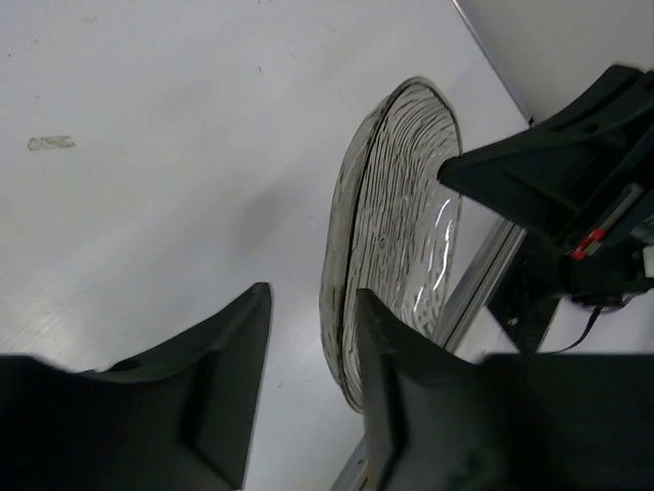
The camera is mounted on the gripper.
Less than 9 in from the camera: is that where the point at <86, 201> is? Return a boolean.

false

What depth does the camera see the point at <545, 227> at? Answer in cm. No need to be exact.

around 24 cm

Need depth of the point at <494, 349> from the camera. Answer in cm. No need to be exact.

around 52 cm

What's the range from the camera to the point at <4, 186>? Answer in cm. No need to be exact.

around 29 cm

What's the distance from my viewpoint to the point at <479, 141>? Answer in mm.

around 574 mm

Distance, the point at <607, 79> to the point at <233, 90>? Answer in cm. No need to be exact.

around 30 cm

